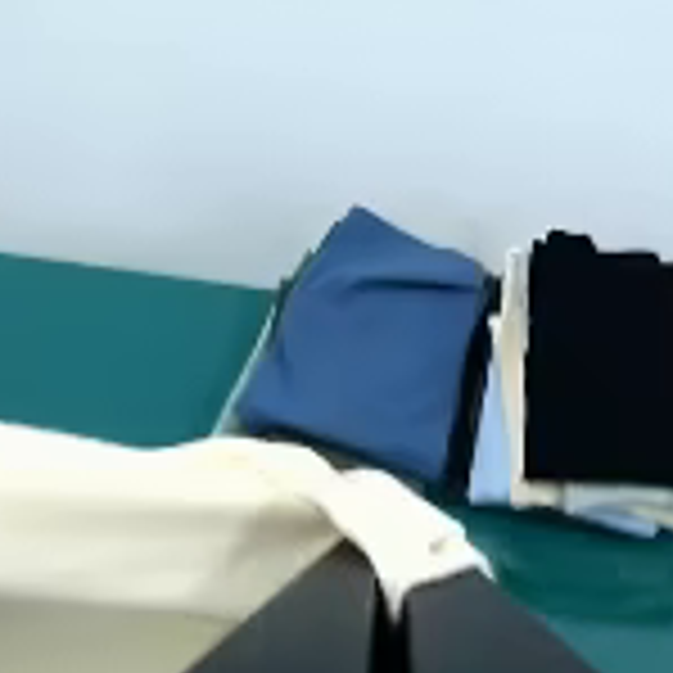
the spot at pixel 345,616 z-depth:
12.4 centimeters
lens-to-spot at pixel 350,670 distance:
11.0 centimeters
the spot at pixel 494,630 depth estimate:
11.8 centimeters
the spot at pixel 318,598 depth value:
12.9 centimeters
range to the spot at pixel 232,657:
11.3 centimeters
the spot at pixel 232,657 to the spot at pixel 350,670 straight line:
1.3 centimeters
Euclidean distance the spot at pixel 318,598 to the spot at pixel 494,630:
2.3 centimeters
